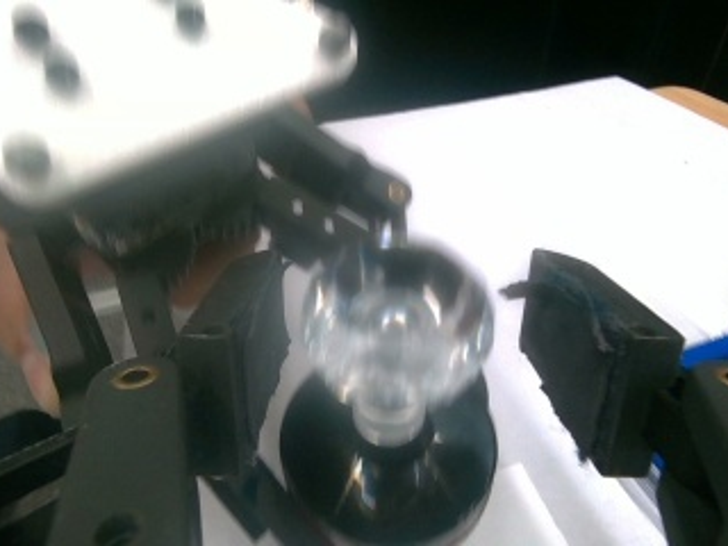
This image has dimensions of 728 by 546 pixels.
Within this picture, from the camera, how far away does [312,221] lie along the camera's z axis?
0.138 meters

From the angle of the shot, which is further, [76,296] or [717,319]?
[717,319]

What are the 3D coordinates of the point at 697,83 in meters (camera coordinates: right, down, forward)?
(0.847, -0.483, 1.244)

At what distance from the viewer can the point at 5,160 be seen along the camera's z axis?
0.216 feet

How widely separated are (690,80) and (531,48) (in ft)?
1.413

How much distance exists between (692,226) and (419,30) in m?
0.871

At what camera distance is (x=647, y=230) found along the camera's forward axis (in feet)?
1.034

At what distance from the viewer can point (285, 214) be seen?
136mm

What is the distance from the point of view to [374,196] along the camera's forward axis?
14.4 centimetres

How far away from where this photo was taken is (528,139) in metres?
0.410

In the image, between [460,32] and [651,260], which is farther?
[460,32]

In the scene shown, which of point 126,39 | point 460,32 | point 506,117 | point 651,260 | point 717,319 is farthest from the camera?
point 460,32

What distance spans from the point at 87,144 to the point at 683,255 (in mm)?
323

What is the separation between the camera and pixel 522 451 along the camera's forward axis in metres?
0.201

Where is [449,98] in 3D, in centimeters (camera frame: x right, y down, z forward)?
(20.2, -41.3, 117.1)

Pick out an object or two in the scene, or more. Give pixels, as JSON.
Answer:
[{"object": "clear knob", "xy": [396, 312]}]

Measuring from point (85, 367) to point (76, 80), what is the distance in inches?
2.68

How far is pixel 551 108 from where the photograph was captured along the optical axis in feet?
1.506
